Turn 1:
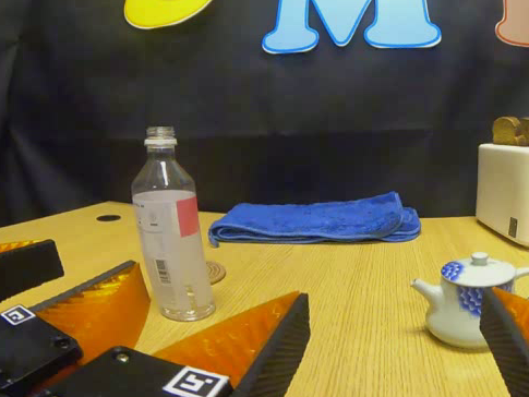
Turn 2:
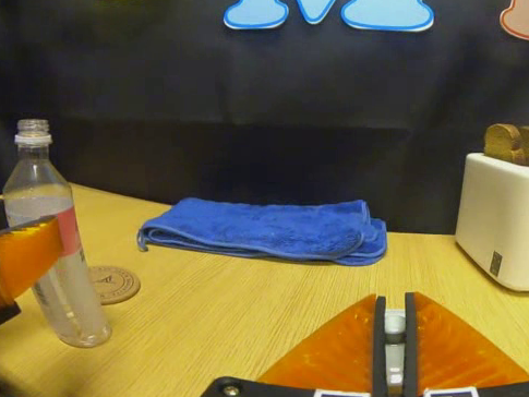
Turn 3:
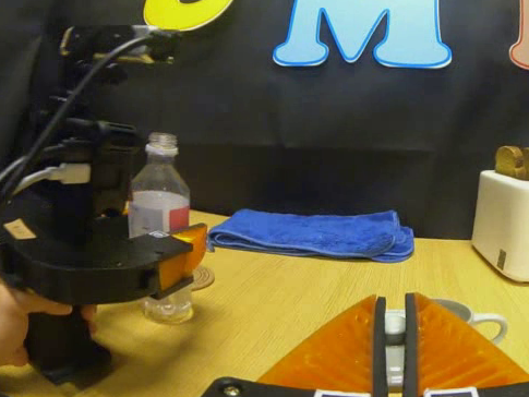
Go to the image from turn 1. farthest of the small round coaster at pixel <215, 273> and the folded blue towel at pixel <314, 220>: The folded blue towel
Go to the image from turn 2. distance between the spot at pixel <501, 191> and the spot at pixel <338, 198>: 28 centimetres
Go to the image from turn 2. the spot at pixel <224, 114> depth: 58 centimetres
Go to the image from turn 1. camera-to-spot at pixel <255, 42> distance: 64 centimetres
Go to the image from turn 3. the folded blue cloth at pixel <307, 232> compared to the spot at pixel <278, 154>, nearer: The folded blue cloth at pixel <307, 232>
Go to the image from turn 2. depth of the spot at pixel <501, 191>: 34 centimetres
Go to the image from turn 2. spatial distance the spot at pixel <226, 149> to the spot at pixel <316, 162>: 16 centimetres
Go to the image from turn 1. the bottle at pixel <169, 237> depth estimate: 31 centimetres
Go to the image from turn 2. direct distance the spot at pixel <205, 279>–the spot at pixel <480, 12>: 62 centimetres
